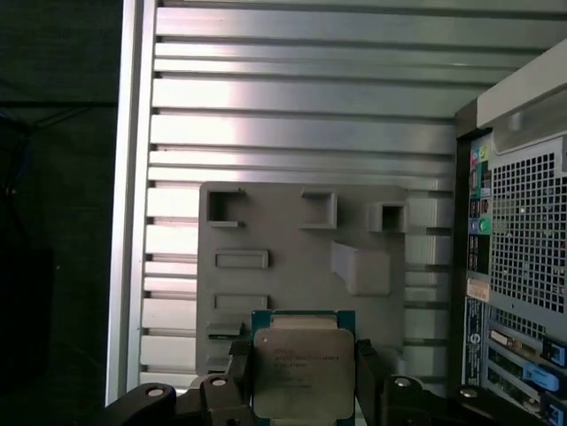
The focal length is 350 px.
How far are point <49, 336> and point <440, 59> from each other? (Unit: cm) A rough figure will do. Answer: 142
closest to cam between point <49, 336> and point <234, 321>? Answer: point <234, 321>
What's the distance from my viewpoint to point <483, 275>? (Unit: cm) A rough figure will do. Answer: 33
Give me the depth of point <201, 150>. (Unit: cm) A rough figure will do. Answer: 38
depth of point <153, 46>
(Unit: cm) A rough figure will do. Answer: 38
I want to know how far point <440, 59> is from the camera. (Unit: cm) A rough figure will do. Answer: 38
Give the depth of point <471, 223> relative to the camera. (Unit: cm) A rough figure will do. Answer: 35
